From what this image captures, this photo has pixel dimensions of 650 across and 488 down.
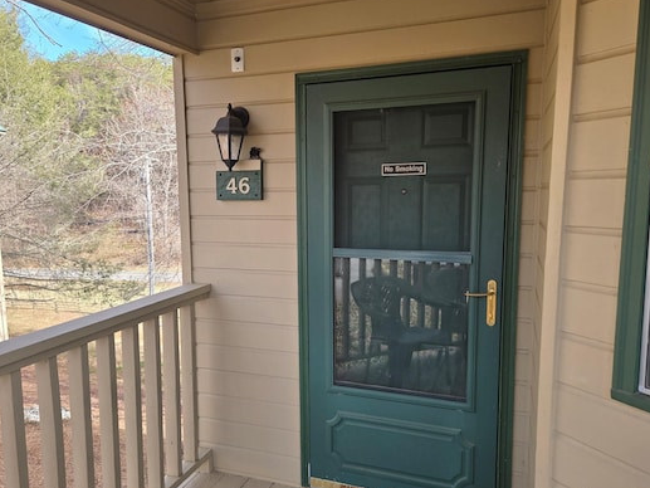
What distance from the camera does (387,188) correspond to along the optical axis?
224 centimetres

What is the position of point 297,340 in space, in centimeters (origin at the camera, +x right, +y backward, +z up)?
(-14, -242, -49)

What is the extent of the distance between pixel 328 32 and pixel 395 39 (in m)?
0.31

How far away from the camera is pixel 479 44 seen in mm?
2041

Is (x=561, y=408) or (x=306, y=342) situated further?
(x=306, y=342)

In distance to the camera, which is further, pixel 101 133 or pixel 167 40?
pixel 101 133

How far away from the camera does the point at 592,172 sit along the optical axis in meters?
1.30

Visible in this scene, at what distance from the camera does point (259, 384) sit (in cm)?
250

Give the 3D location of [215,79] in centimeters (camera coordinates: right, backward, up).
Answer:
(-55, -243, 82)

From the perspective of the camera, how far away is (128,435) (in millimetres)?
2071

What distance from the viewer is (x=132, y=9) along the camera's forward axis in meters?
2.05

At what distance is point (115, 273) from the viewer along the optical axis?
7.75m

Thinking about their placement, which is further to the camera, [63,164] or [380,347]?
[63,164]

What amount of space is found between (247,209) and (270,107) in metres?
0.51

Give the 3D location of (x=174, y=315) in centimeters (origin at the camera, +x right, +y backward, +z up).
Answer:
(-74, -231, -35)

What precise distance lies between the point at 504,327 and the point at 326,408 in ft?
3.11

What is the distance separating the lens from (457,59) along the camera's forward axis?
2082 mm

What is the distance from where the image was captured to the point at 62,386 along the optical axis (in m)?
5.42

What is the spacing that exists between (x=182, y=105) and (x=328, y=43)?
812 mm

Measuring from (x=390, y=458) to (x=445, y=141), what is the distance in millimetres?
1512

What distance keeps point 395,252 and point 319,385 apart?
777mm

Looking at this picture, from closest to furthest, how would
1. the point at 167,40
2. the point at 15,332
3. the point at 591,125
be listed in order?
the point at 591,125, the point at 167,40, the point at 15,332

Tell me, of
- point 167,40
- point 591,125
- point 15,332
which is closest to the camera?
point 591,125
